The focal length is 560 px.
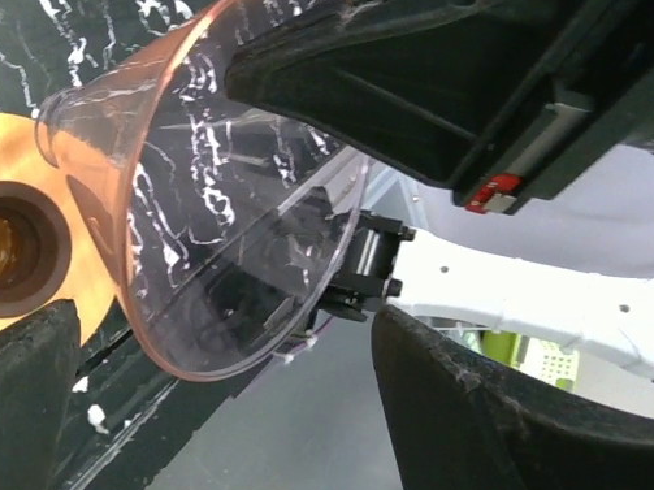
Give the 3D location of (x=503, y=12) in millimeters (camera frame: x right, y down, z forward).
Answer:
(43, -57, 146)

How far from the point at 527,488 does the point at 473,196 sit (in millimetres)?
118

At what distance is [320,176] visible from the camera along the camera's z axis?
202 millimetres

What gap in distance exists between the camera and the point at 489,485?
8.7 cm

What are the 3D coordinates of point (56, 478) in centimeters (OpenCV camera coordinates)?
(-20.2, 17.6, 39.3)

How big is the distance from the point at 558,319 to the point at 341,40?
0.328 m

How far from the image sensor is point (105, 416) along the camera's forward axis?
42.5 cm

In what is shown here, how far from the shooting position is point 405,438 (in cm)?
12.6

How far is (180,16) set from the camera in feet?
1.534

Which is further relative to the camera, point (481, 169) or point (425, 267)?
point (425, 267)

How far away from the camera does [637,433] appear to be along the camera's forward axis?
0.070 meters

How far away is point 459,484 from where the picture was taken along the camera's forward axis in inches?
3.84

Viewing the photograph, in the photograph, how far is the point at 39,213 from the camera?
0.240 m

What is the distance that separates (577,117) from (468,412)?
9.5 centimetres

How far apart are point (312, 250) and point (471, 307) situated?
267 millimetres

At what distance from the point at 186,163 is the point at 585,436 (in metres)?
0.142

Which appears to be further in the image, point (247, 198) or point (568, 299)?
point (568, 299)

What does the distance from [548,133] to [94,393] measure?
38.1 cm

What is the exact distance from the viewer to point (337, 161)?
0.204 meters

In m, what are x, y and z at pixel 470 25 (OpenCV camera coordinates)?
(0.036, -0.057, 0.152)

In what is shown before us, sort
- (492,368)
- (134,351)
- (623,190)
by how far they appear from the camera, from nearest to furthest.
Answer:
(492,368) < (134,351) < (623,190)

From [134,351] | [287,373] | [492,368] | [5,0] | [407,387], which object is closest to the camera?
[492,368]
